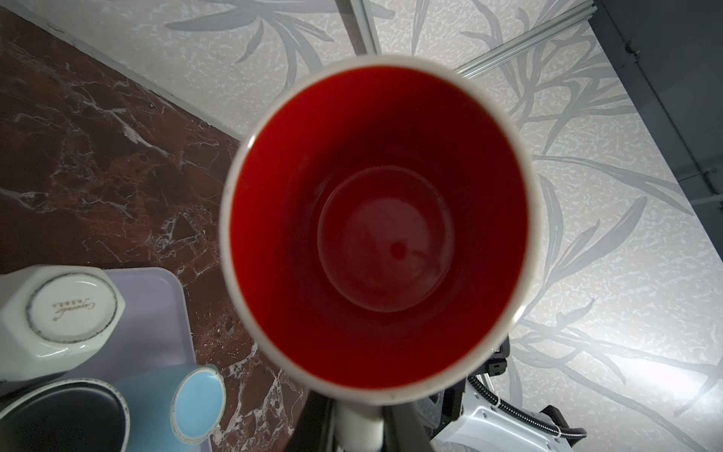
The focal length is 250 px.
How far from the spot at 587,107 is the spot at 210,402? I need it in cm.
approx. 95.7 cm
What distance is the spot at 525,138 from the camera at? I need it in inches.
approx. 27.4 in
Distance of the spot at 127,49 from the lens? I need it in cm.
approx. 40.8 cm
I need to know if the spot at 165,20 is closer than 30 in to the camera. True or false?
true
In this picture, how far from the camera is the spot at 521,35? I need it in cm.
approx. 69.3 cm
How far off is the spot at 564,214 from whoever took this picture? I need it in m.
approx. 0.656 m
